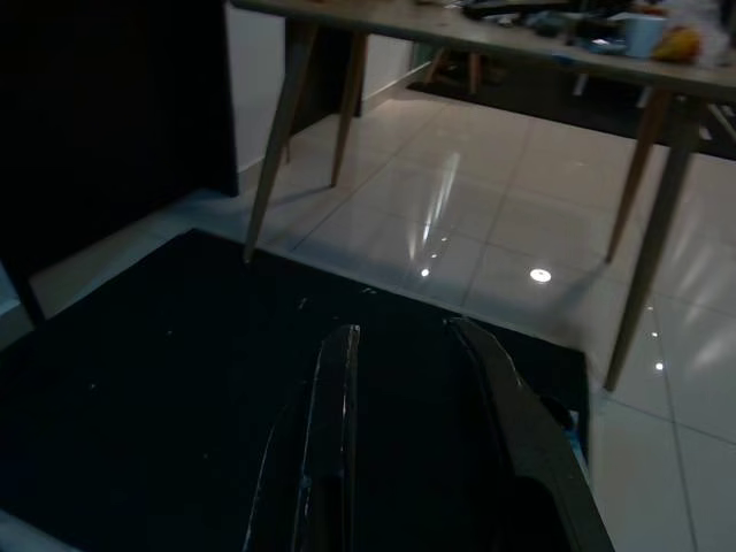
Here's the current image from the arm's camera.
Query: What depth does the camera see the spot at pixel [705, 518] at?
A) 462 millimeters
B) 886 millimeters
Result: B
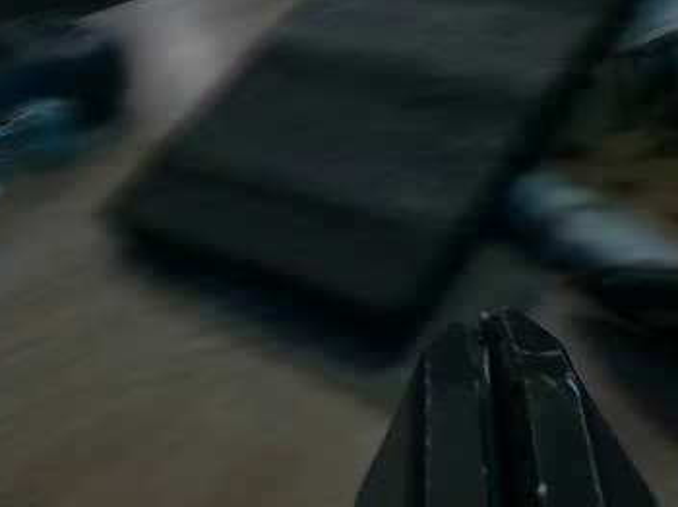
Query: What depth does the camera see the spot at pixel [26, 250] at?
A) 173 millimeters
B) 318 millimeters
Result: B
